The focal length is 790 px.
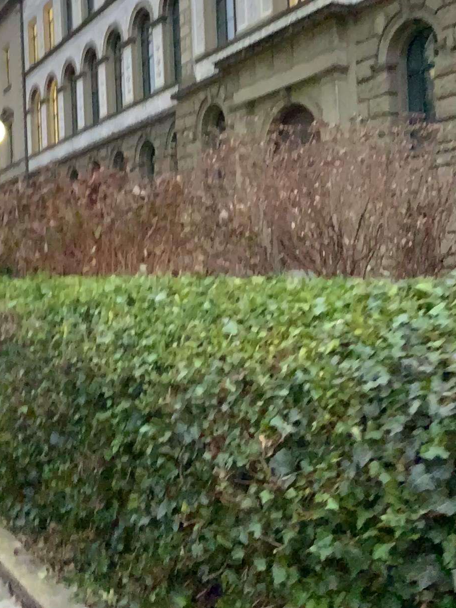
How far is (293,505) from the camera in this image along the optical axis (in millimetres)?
2354

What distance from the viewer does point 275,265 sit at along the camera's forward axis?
3.48 meters

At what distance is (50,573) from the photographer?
3955mm

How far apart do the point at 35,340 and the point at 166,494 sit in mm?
1679

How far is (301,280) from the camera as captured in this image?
128 inches

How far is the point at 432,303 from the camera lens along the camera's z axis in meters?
2.51

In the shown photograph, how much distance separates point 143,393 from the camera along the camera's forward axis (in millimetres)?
3306

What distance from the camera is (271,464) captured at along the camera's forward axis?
2488 mm

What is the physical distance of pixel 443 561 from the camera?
1.91 metres

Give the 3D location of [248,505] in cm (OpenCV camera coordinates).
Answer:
(6, 61, 251)

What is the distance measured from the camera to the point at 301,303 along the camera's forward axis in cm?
301

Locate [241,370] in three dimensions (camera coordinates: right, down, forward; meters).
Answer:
(0.05, 0.23, 2.80)

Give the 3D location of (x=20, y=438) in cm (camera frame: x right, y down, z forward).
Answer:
(-118, 77, 455)

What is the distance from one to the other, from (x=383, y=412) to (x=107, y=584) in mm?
1802
